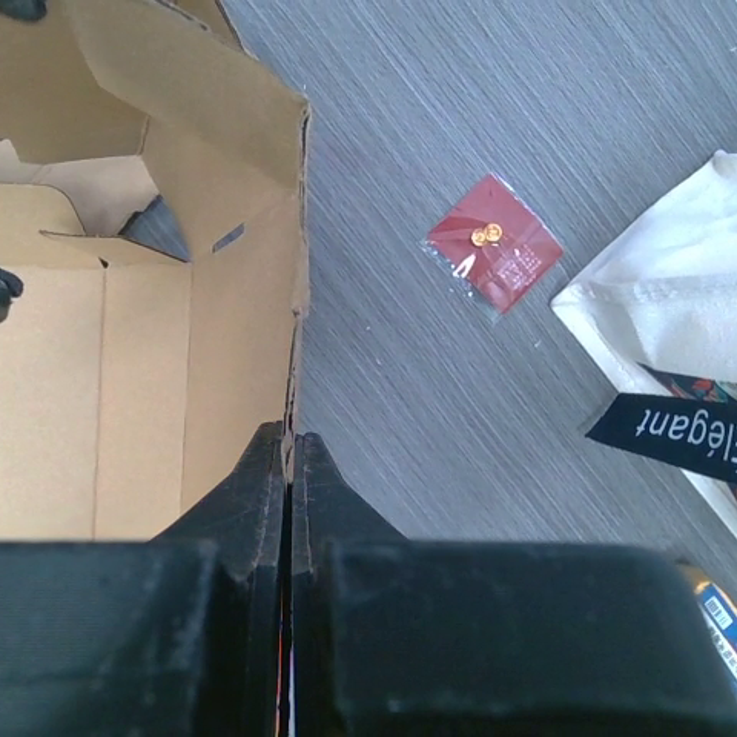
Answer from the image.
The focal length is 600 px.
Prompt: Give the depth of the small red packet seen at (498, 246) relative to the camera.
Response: 37.4 centimeters.

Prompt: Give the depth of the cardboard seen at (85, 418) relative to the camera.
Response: 36.0 centimeters.

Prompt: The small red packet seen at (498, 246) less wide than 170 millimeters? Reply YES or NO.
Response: YES.

